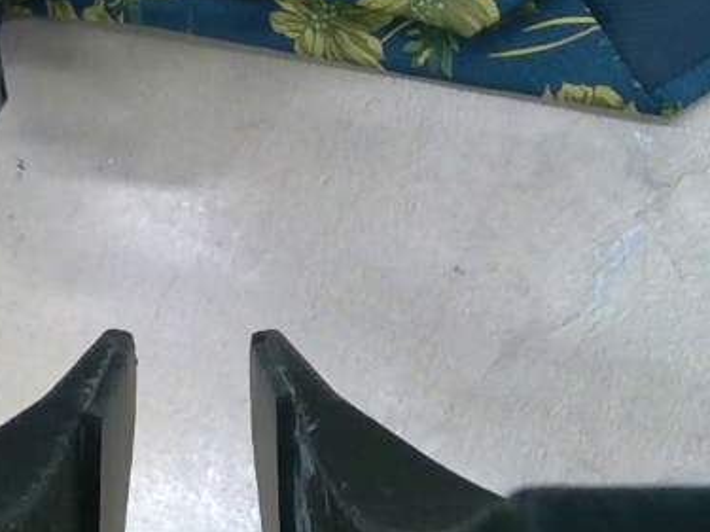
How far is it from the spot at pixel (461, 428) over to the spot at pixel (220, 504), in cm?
7.6 centimetres

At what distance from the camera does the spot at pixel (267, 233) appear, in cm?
23.9 centimetres

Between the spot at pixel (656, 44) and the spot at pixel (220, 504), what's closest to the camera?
the spot at pixel (656, 44)

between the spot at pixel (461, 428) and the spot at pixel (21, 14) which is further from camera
the spot at pixel (21, 14)

